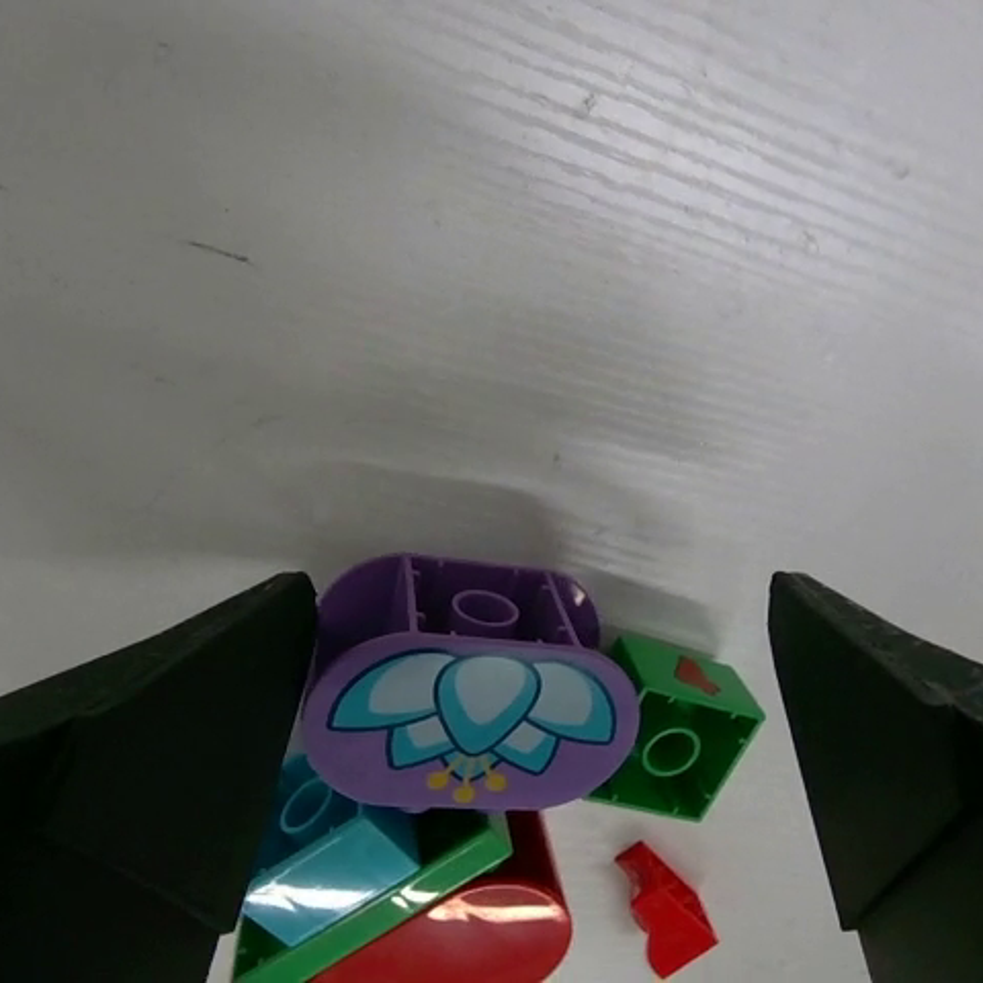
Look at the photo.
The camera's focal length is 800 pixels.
### In a vertically flipped version of this photo, is the green brick at pixel x=699, y=711 on the left or right?
right

### If I drag the purple lego at pixel x=463, y=691 straight toward the green brick at pixel x=699, y=711, which way does it move in the image, left or right?
right

